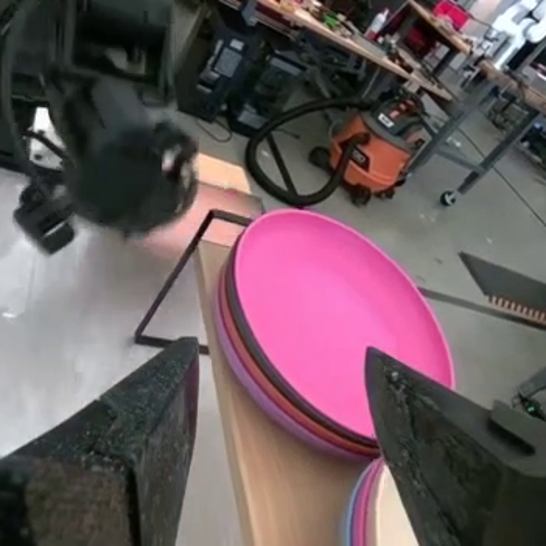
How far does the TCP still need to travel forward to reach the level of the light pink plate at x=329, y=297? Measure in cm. Around 25.4cm
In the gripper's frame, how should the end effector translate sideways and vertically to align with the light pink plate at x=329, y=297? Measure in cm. Right: 6.7cm, then down: 10.0cm
